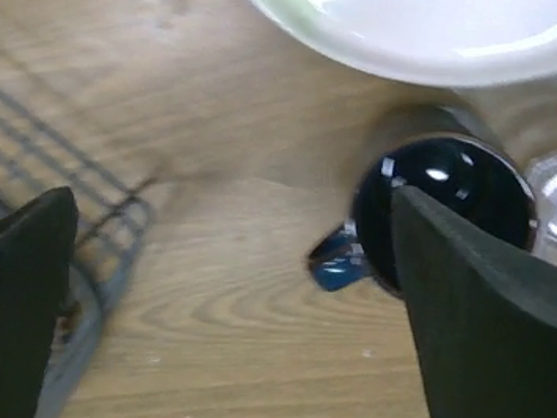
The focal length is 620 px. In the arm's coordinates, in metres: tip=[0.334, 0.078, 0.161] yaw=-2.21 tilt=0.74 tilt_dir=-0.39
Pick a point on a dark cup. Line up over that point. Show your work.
Dark cup: pixel (432, 148)
Going straight down, the gripper lands at: (311, 113)
Offset right in the picture ≈ 0.051 m
Offset up in the picture ≈ 0.000 m
Picture right, in the arm's axes = (cos(yaw), sin(yaw)) = (cos(-2.21), sin(-2.21)) = (-0.597, -0.803)
Picture up, in the arm's axes = (-sin(yaw), cos(yaw)) = (0.803, -0.597)
Move = offset right × picture right + offset up × picture up = 0.051 × (-0.597, -0.803) + 0.000 × (0.803, -0.597) = (-0.030, -0.041) m
Goal = tip + move = (0.334, 0.078) + (-0.030, -0.041) = (0.304, 0.037) m
Distance to move = √((-0.030)² + (-0.041)²) = 0.051 m
Lined up already (within 0.02 m)? 0.051 ≥ 0.02, so no
